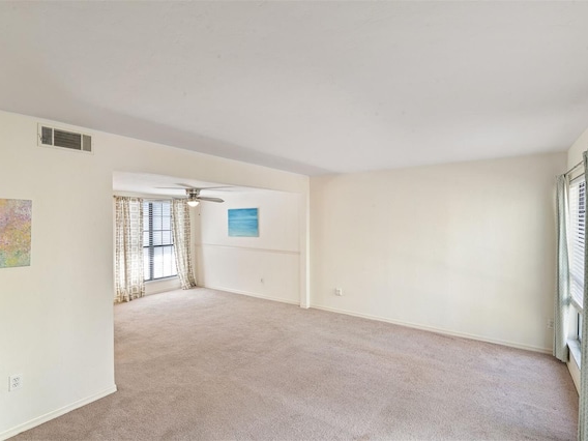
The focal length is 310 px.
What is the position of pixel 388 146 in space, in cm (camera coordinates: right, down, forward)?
(103, -80, 334)

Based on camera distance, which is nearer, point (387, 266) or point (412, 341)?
point (412, 341)

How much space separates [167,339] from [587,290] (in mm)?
4491

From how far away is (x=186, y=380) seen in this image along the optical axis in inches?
126

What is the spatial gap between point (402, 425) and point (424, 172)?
3.31 m

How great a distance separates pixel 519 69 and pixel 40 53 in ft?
7.86

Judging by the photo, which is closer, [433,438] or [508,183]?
[433,438]

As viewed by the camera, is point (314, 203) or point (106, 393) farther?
point (314, 203)

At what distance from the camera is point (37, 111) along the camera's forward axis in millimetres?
2355

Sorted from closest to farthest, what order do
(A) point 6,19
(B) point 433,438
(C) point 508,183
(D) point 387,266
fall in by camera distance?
(A) point 6,19 → (B) point 433,438 → (C) point 508,183 → (D) point 387,266

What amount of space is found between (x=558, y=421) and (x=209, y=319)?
14.6 feet

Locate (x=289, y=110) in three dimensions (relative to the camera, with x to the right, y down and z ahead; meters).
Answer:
(-0.03, -0.80, 2.26)

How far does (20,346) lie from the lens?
2.47 meters

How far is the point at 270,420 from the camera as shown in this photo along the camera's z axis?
253 centimetres

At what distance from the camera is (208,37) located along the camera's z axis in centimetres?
137

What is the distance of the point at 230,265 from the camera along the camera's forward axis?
7.23 m

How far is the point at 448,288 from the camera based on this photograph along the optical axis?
435cm

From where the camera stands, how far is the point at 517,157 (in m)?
3.83

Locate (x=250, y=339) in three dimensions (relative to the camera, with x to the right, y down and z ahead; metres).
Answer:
(-0.60, 1.62, 4.30)

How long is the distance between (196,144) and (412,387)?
10.7ft

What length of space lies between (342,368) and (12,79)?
3.58 m

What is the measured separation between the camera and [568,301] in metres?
3.28

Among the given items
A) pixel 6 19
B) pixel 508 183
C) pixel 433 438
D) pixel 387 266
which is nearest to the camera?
pixel 6 19
